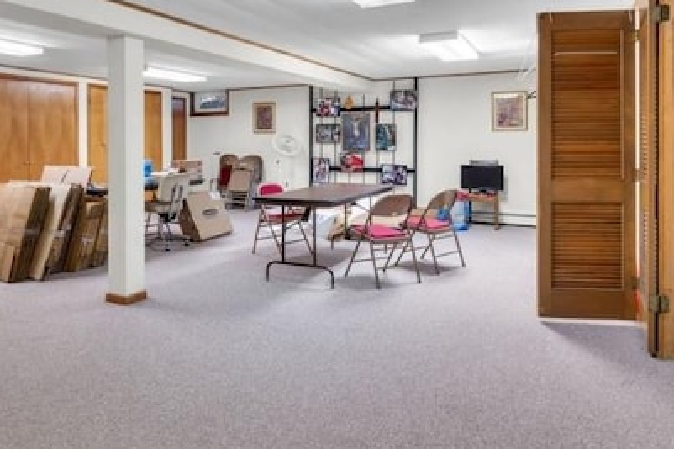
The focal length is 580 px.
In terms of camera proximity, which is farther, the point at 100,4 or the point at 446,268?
the point at 446,268

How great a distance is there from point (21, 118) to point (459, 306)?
19.6 feet

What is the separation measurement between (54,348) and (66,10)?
216 centimetres

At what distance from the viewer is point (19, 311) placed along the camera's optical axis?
4070 mm

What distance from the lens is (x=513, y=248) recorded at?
7.04 metres

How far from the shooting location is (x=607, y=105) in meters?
4.00

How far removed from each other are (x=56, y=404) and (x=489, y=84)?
25.0 feet

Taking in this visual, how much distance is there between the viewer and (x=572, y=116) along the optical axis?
4.03m

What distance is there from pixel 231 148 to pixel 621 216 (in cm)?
772

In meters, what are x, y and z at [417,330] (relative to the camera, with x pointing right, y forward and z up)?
(0.51, 3.96, -0.69)

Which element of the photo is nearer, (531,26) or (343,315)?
(343,315)

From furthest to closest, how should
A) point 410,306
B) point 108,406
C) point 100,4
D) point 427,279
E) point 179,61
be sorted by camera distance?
point 179,61
point 427,279
point 410,306
point 100,4
point 108,406

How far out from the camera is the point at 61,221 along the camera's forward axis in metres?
5.21

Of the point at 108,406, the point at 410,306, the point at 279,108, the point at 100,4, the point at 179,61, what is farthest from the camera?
the point at 279,108

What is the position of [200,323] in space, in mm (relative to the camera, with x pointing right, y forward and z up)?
(-942, 3932, -678)

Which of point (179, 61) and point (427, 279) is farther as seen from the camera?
point (179, 61)

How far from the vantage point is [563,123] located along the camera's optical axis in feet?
13.2

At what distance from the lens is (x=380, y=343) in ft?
12.0

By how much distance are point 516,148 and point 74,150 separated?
252 inches

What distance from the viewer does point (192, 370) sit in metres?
3.13

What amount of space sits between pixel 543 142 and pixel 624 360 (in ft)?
4.70

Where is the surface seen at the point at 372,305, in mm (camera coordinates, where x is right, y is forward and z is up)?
(252, 4519, -607)

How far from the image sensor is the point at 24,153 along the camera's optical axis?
714 centimetres
